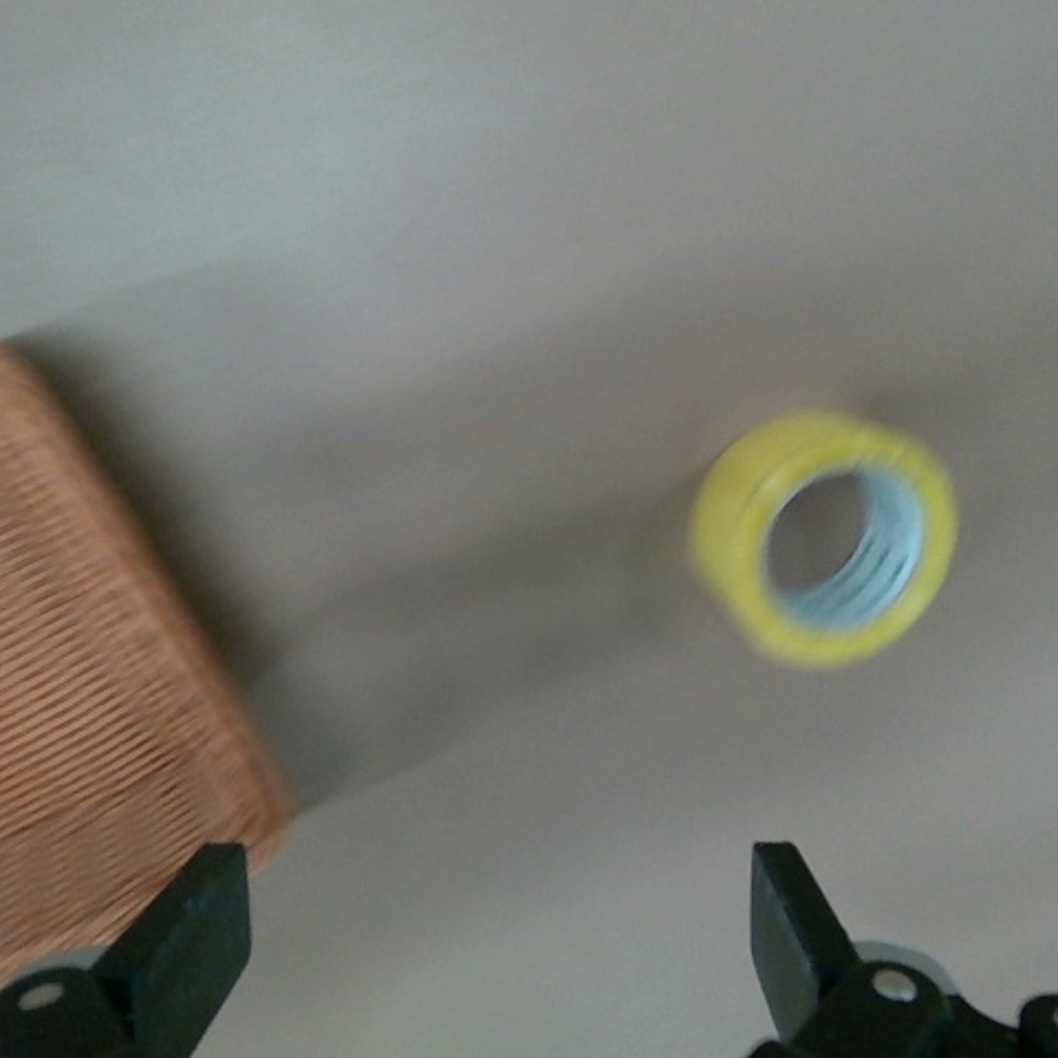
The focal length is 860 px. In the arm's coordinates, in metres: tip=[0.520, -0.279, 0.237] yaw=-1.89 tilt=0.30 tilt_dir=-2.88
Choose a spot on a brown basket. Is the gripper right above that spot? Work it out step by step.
Brown basket: pixel (51, 743)
Spot straight below the gripper: (442, 504)
Offset right in the picture: about -0.182 m
Offset up in the picture: about -0.097 m
Picture right, in the arm's axes = (cos(yaw), sin(yaw)) = (cos(-1.89), sin(-1.89)) = (-0.314, -0.949)
Picture up, in the arm's axes = (-sin(yaw), cos(yaw)) = (0.949, -0.314)
Move = offset right * picture right + offset up * picture up = -0.182 * (-0.314, -0.949) + (-0.097) * (0.949, -0.314) = (-0.035, 0.203) m
Target = tip + move = (0.520, -0.279) + (-0.035, 0.203) = (0.485, -0.076) m
Length of the move = sqrt((-0.035)^2 + 0.203^2) = 0.206 m
Lined up (within 0.02 m)? 0.206 >= 0.02, so no
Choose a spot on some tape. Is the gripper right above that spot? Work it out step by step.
Tape: pixel (836, 622)
Spot straight below the gripper: (442, 504)
Offset right in the picture: about 0.183 m
Offset up in the picture: about -0.064 m
Picture right, in the arm's axes = (cos(yaw), sin(yaw)) = (cos(-1.89), sin(-1.89)) = (-0.314, -0.949)
Picture up, in the arm's axes = (-sin(yaw), cos(yaw)) = (0.949, -0.314)
Move = offset right * picture right + offset up * picture up = 0.183 * (-0.314, -0.949) + (-0.064) * (0.949, -0.314) = (-0.118, -0.154) m
Target = tip + move = (0.520, -0.279) + (-0.118, -0.154) = (0.402, -0.433) m
Length of the move = sqrt((-0.118)^2 + (-0.154)^2) = 0.194 m
Lined up (within 0.02 m)? 0.194 >= 0.02, so no
